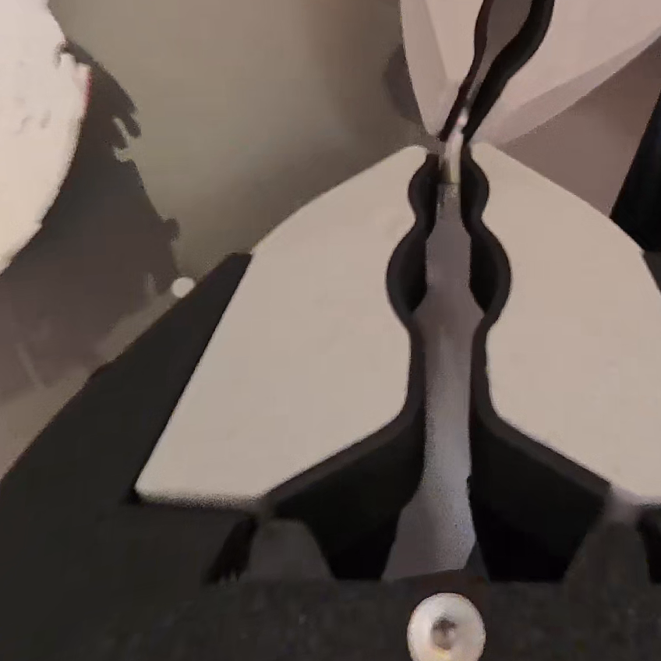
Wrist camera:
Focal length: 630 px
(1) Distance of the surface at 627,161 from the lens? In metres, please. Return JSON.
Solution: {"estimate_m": 0.197}
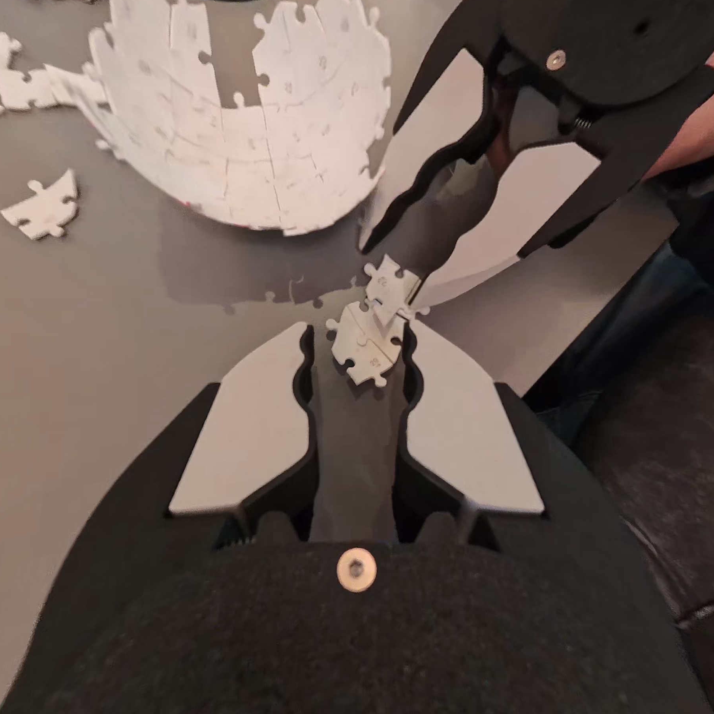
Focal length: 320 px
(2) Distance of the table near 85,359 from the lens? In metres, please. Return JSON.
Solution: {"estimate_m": 0.157}
